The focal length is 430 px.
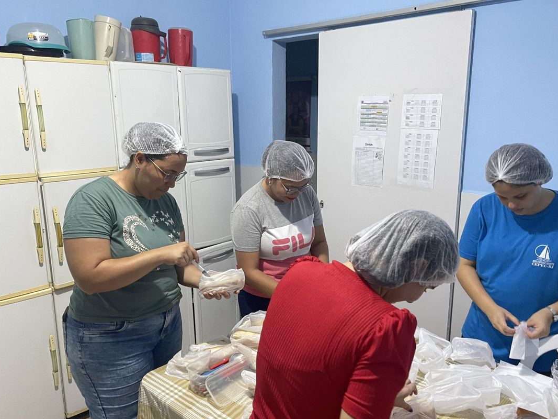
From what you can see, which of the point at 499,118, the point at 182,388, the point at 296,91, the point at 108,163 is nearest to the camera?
the point at 182,388

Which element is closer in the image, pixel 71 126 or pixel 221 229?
pixel 71 126

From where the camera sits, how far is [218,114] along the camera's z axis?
9.57 feet

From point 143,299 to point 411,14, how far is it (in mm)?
2001

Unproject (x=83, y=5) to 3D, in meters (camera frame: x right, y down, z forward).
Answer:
(-1.17, -1.22, 2.58)

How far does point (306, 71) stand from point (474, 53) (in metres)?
2.22

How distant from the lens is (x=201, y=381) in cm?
133

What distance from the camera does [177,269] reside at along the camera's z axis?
167 centimetres

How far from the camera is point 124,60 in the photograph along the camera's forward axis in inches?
105

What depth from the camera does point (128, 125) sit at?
8.11 feet

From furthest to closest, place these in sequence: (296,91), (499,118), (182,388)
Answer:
(296,91), (499,118), (182,388)

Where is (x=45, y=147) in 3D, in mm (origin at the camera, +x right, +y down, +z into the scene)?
(-1189, -315, 2201)

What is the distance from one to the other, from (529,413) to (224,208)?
225 centimetres

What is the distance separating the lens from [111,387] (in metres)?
1.46

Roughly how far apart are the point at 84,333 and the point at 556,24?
7.55 ft

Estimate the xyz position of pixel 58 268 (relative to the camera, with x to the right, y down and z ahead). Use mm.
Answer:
(-1182, 315, 2316)

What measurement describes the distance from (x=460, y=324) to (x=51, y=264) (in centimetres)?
225

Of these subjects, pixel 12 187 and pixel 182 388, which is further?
pixel 12 187

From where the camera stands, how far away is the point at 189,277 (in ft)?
5.37

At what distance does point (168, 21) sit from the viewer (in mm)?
2972

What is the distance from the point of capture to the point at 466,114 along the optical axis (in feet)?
7.20

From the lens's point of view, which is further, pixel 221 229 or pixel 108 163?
pixel 221 229

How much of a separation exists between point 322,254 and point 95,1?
2066 millimetres
